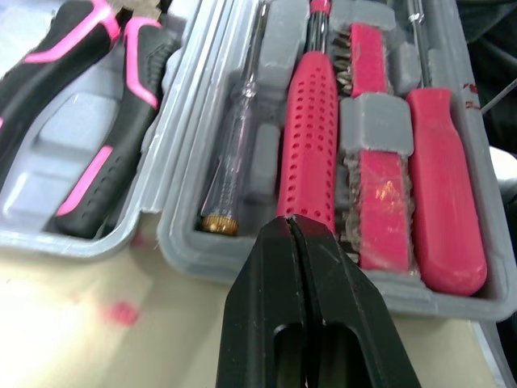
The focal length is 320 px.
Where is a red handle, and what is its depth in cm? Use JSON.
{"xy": [308, 181], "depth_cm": 11.4}
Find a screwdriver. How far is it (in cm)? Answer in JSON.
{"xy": [449, 254], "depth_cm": 10.5}
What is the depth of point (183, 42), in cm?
13.4
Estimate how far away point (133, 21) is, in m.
0.14
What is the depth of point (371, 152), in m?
0.12
